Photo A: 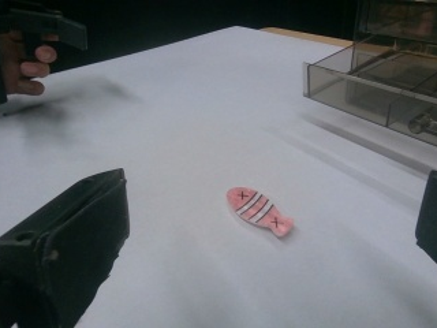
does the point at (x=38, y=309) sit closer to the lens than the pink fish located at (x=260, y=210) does yes
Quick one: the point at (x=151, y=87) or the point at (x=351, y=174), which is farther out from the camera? the point at (x=151, y=87)
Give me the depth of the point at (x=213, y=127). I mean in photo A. about 29.5 cm
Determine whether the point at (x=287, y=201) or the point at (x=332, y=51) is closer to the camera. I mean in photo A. the point at (x=287, y=201)
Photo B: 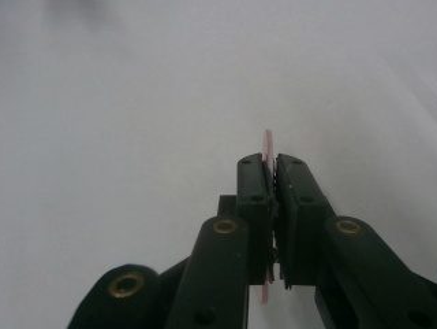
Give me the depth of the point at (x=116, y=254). about 14.2 cm
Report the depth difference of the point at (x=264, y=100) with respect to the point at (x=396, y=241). about 4.3 cm
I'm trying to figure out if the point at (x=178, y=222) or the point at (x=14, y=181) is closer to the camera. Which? the point at (x=178, y=222)
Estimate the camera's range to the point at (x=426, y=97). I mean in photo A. about 16.4 cm
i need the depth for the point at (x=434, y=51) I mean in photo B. about 16.0 cm
